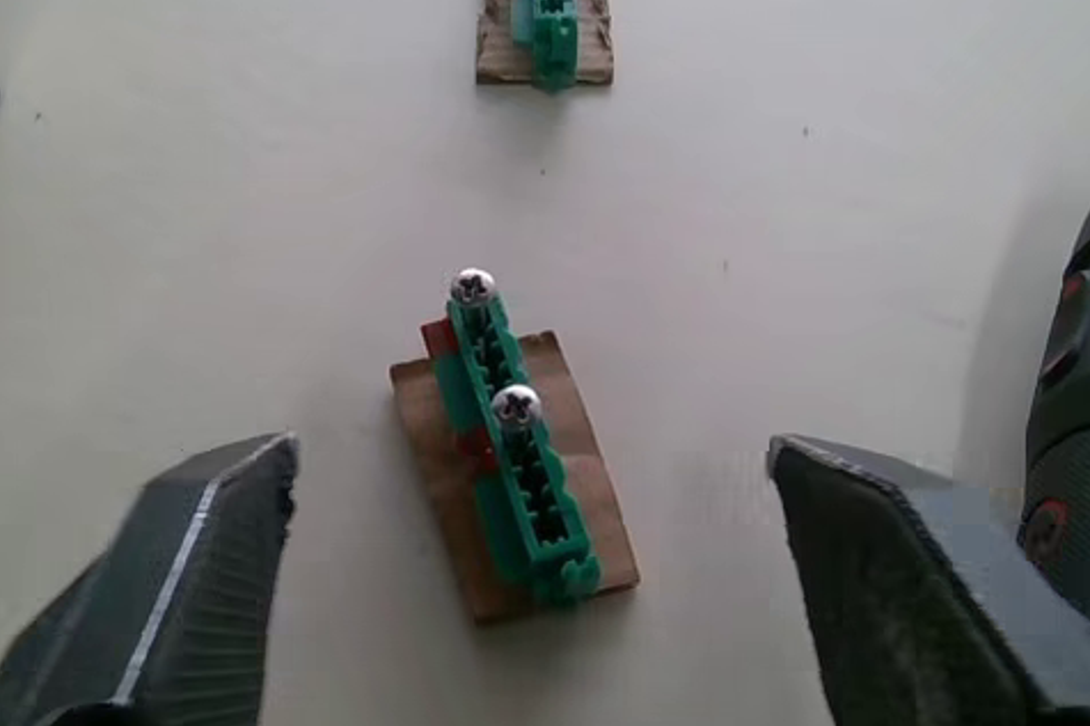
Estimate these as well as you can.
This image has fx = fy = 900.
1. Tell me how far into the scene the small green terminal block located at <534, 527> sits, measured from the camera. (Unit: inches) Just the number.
4
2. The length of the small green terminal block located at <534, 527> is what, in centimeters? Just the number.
5
